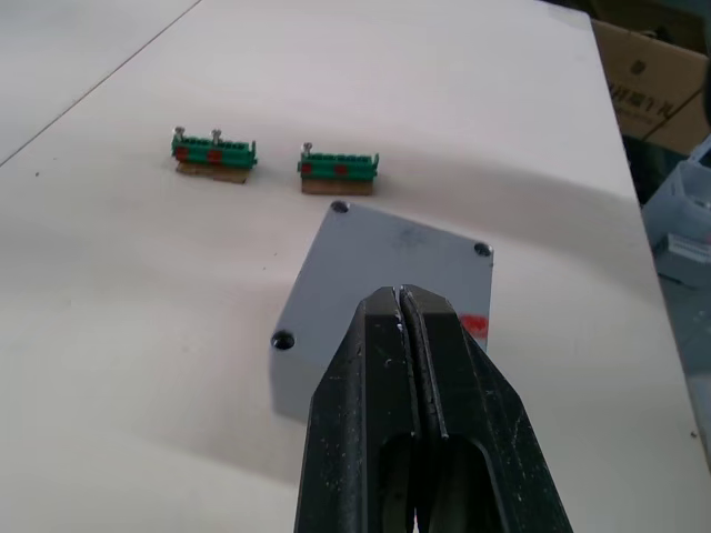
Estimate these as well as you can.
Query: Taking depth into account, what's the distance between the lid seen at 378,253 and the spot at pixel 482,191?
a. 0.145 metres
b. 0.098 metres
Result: a.
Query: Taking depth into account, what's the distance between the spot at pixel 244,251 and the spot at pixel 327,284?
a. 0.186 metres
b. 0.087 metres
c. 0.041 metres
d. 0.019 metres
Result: b.
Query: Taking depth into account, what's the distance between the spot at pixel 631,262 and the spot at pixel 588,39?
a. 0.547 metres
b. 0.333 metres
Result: b.
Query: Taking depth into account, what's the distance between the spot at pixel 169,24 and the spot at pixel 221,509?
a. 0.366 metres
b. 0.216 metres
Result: a.
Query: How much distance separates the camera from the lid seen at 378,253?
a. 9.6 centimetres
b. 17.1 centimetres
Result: b.
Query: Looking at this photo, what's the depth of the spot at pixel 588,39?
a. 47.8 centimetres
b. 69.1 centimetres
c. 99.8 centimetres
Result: a.
